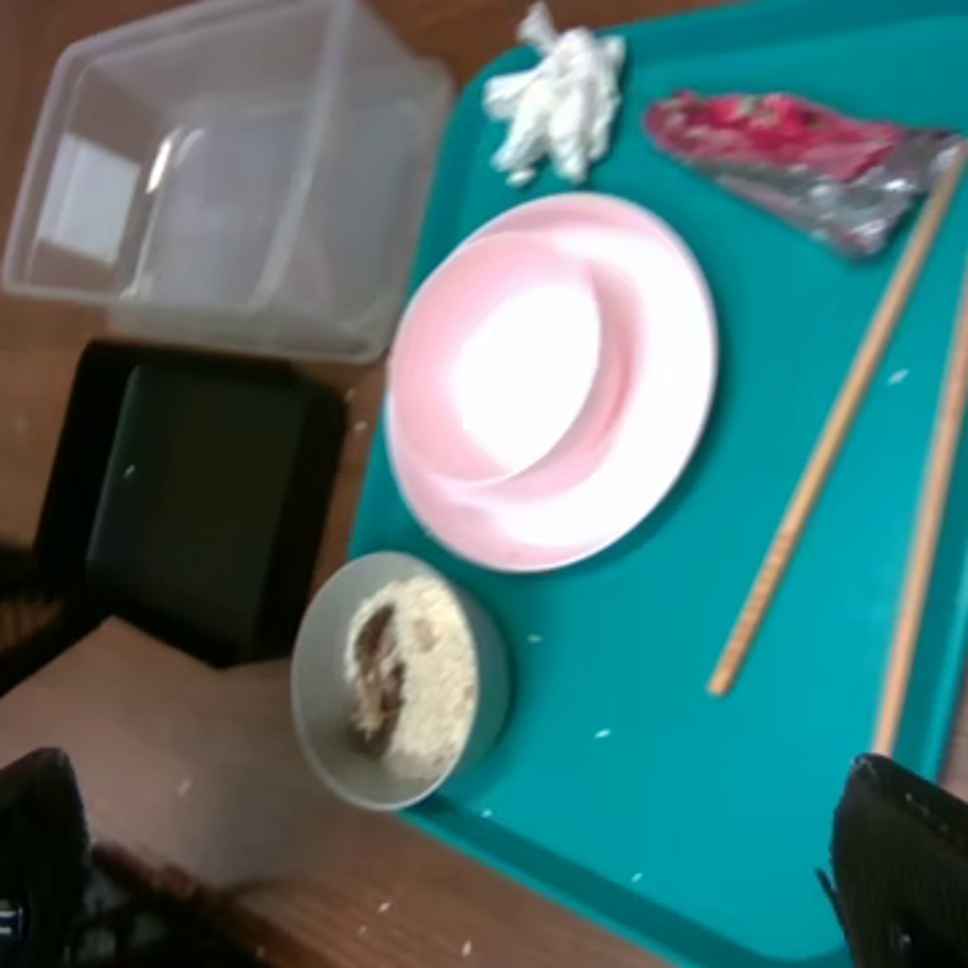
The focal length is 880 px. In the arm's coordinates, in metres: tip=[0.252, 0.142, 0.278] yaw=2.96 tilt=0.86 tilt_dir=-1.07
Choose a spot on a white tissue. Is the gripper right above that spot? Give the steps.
White tissue: pixel (555, 98)
Spot straight below the gripper: (914, 705)
Gap right in the image ≈ -0.132 m
Gap up in the image ≈ 0.289 m
Image right, in the arm's axes = (cos(yaw), sin(yaw)) = (cos(2.96), sin(2.96)) = (-0.984, 0.181)
Image up, in the arm's axes = (-sin(yaw), cos(yaw)) = (-0.181, -0.984)
Move = gap right × image right + gap up × image up = -0.132 × (-0.984, 0.181) + 0.289 × (-0.181, -0.984) = (0.078, -0.308) m
New position = tip + move = (0.252, 0.142) + (0.078, -0.308) = (0.330, -0.166) m
Distance to move = √(0.078² + (-0.308)²) = 0.318 m
Lined up (within 0.02 m)? 0.318 ≥ 0.02, so no
